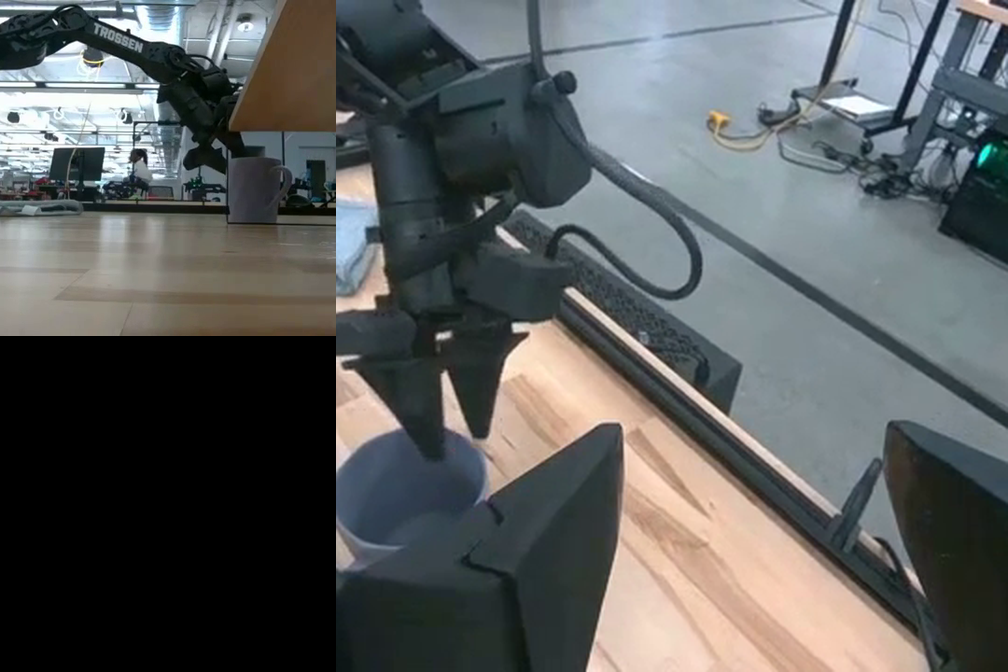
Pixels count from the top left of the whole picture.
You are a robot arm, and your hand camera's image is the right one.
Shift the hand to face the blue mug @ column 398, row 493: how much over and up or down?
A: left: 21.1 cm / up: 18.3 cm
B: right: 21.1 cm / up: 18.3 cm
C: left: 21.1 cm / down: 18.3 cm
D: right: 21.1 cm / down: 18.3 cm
C
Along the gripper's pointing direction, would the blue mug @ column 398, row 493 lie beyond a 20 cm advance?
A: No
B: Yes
B
